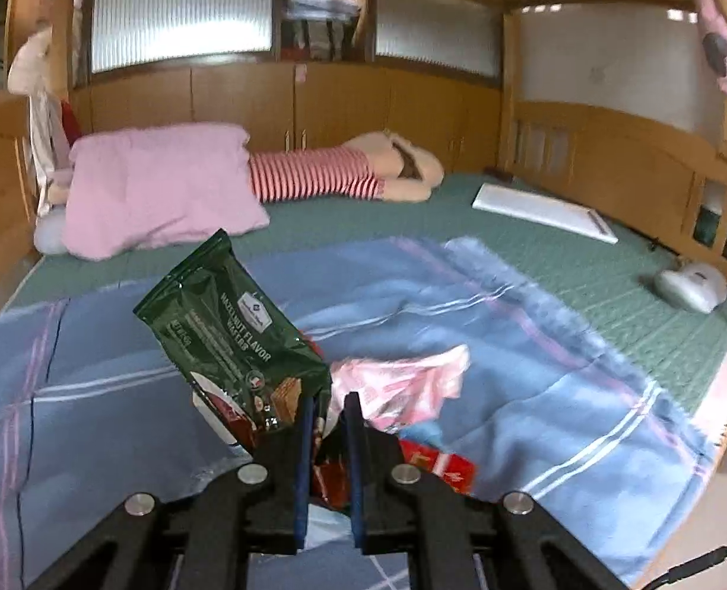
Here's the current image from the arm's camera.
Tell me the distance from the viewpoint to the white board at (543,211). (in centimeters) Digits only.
113.3
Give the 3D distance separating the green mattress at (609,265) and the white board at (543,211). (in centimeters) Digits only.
41.3
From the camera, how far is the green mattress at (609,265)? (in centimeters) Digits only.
77.6
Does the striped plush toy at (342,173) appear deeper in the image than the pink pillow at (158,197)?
yes
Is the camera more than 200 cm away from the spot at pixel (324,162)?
no
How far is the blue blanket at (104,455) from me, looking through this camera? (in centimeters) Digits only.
25.4
